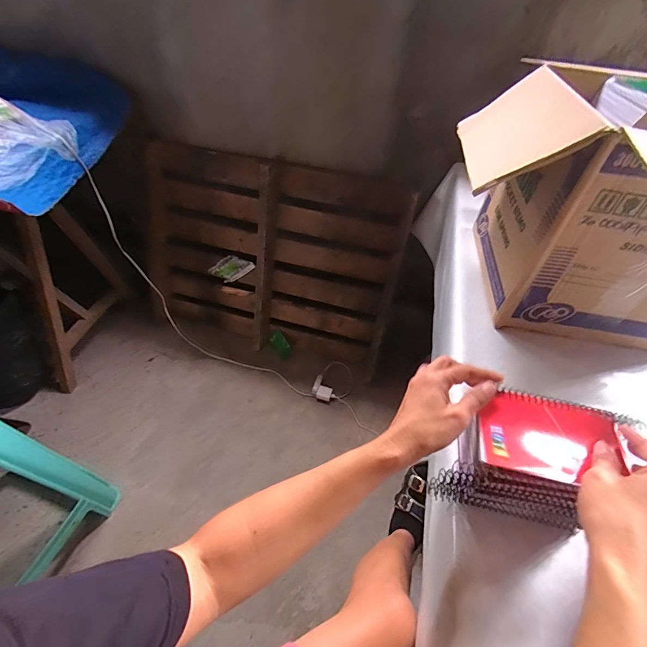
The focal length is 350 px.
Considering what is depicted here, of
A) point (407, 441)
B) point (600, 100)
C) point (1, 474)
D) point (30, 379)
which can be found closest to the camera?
point (407, 441)

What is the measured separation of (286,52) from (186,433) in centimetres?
131.4

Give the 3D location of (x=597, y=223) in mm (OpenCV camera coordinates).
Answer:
(330, -120, 424)

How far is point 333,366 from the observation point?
4.714ft

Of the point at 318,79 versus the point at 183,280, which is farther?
the point at 183,280

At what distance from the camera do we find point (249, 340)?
1.480 m

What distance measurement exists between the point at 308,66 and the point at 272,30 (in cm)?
19.5

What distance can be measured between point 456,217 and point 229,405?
0.987 meters

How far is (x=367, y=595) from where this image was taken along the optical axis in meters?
0.457

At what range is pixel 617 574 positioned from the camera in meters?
0.221

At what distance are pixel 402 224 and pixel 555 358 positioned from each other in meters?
0.700

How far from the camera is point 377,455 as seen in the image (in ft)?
1.039

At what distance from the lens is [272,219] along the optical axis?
1.216 meters

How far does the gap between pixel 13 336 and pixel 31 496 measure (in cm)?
50.4

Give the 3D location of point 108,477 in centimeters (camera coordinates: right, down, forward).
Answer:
(-68.6, 49.3, 112.5)

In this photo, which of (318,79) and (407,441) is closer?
(407,441)

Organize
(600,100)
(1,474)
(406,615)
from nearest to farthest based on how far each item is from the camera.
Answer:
(406,615) < (600,100) < (1,474)

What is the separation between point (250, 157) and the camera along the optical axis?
1.268 meters

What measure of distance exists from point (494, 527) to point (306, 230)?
104.1 cm

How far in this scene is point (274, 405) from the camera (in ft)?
4.347

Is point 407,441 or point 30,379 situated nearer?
point 407,441

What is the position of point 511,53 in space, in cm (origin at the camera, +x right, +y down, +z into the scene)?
(45.4, -65.1, 85.1)

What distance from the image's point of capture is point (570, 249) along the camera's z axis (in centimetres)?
45.3
